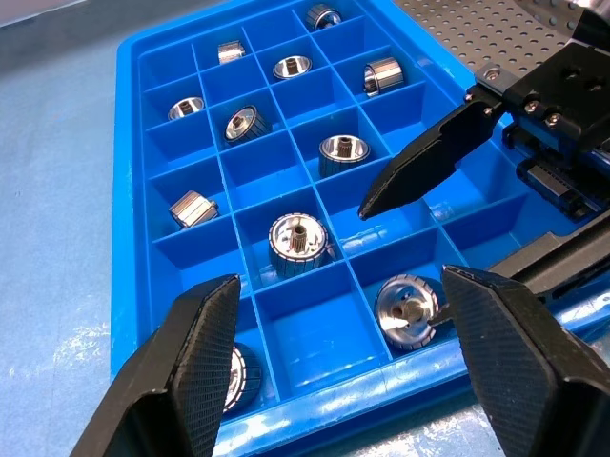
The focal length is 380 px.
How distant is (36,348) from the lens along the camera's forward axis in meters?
0.242

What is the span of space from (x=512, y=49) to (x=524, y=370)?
371 millimetres

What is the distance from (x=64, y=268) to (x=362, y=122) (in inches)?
9.42

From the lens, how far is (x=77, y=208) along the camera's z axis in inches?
12.10

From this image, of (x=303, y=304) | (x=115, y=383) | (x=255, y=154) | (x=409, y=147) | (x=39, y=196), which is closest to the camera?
(x=115, y=383)

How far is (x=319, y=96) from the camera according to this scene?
11.71 inches

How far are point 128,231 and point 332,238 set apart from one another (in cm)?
11.0

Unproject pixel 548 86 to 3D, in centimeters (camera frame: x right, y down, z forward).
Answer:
(9.2, -5.5, 14.1)

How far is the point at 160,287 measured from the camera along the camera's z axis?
0.666 ft

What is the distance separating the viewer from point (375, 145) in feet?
0.800

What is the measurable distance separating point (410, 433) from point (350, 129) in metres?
0.190

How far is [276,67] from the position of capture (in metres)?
0.310

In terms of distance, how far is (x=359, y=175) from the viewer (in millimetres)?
231

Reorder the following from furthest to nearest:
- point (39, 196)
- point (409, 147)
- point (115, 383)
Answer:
1. point (39, 196)
2. point (409, 147)
3. point (115, 383)

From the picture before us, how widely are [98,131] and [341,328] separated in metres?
0.306

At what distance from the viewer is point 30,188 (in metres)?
0.335

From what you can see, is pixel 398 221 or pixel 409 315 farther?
pixel 398 221

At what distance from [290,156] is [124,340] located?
165mm

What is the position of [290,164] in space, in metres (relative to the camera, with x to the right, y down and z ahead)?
(-0.011, -0.049, 0.277)

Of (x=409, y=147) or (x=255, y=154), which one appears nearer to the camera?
(x=409, y=147)

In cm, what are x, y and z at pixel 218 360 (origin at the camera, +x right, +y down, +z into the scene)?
(-1.9, 2.9, 8.4)

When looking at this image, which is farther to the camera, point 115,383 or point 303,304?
point 303,304

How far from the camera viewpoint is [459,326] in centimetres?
9.9
